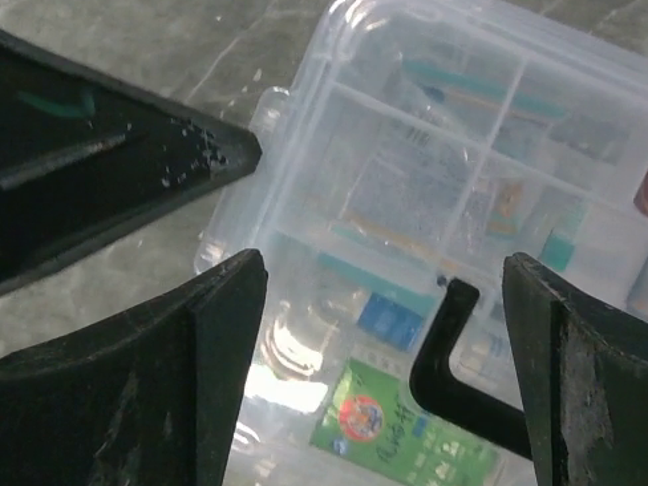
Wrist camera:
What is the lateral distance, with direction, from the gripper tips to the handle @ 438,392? Estimate: 0.6in right.
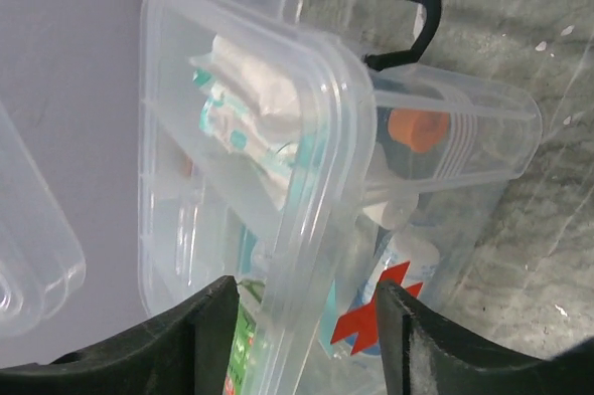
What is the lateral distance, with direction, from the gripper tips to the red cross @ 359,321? Estimate: 0.8in right.
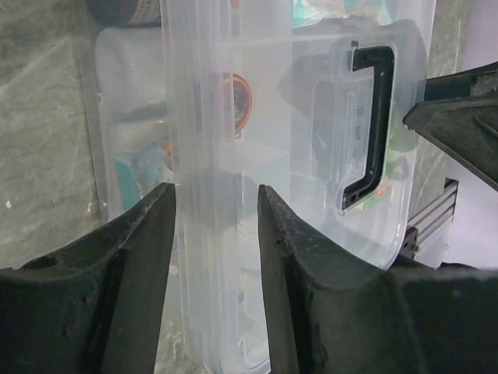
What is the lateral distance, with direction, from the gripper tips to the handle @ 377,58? Estimate: 2.7in right.
